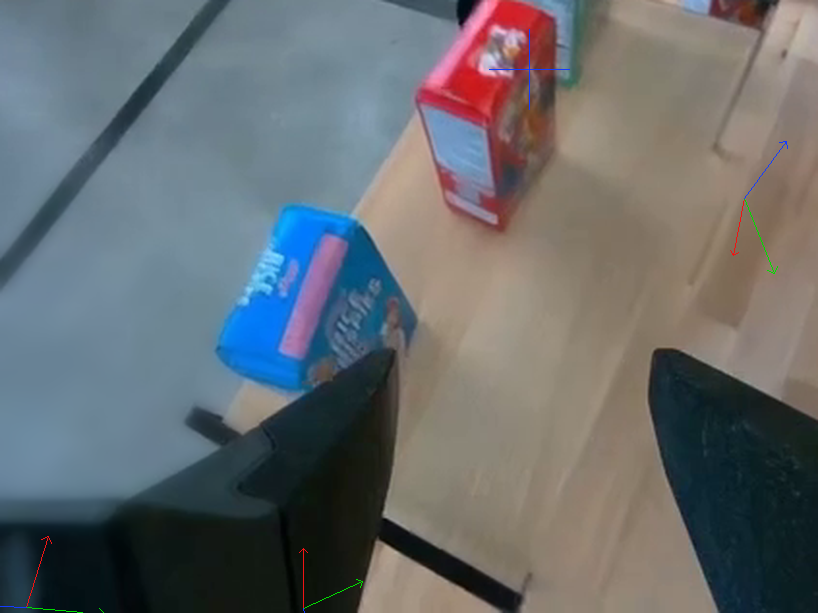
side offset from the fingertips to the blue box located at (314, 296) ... Left by 7.7 cm
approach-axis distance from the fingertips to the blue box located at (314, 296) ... 14.1 cm
